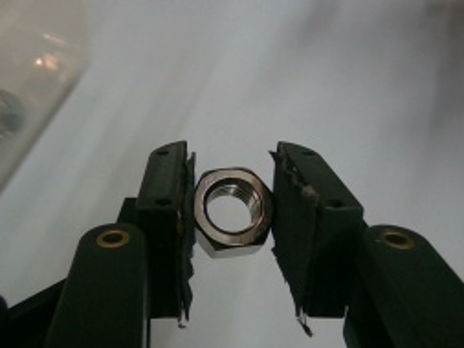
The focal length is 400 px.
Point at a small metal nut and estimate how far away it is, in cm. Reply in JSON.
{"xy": [233, 182], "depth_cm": 9.1}
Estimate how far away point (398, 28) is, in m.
0.244
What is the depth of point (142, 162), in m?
0.196
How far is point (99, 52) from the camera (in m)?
0.227
